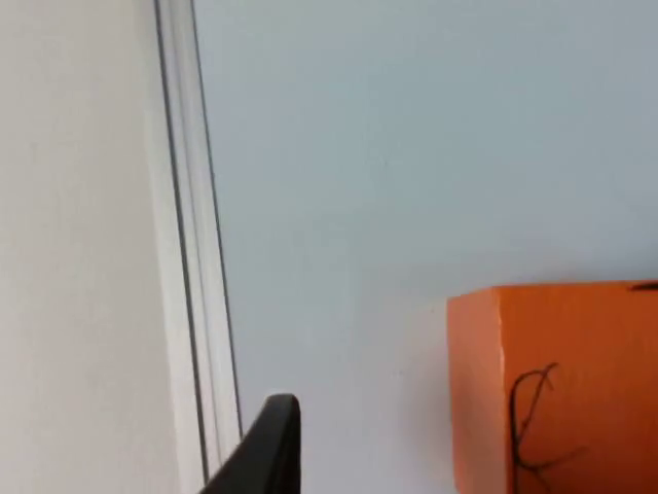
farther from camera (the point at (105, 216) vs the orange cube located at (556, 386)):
The point at (105, 216)
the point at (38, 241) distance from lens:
19 centimeters
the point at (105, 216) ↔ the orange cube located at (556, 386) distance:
13 centimeters
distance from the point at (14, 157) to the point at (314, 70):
9 centimeters
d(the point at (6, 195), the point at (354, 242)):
10 centimeters
